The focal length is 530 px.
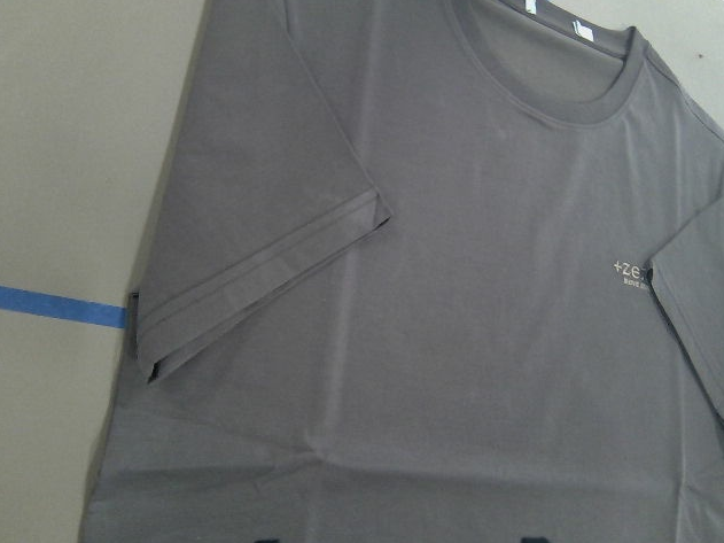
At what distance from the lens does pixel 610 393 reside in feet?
1.247

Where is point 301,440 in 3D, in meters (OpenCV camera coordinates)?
(-0.032, 0.090, 0.284)

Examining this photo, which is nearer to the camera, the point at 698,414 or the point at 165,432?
the point at 165,432

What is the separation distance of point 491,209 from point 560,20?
0.180m

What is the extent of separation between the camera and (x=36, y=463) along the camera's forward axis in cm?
23.6

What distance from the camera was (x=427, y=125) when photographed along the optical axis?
0.351 meters

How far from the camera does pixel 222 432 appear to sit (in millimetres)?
269

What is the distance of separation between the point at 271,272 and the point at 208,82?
111 mm

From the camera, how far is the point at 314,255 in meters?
0.304

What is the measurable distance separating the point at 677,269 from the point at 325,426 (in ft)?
1.048

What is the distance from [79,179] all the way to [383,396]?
0.645ft

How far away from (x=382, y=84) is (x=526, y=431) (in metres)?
0.241

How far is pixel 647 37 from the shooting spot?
1.520 feet

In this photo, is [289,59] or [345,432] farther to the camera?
[289,59]

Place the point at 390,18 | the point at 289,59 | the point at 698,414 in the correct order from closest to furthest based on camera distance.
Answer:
the point at 289,59 → the point at 390,18 → the point at 698,414

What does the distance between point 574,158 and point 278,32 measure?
0.233 m

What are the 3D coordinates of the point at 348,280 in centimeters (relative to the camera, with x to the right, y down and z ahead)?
(-0.8, 0.5, 31.0)

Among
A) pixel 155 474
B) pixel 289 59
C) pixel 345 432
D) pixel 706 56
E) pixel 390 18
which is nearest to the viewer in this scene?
pixel 155 474

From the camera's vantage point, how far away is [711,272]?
17.60 inches

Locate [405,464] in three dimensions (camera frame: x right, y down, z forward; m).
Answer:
(0.025, 0.111, 0.306)

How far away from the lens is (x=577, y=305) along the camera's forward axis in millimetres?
380

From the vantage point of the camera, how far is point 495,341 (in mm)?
346
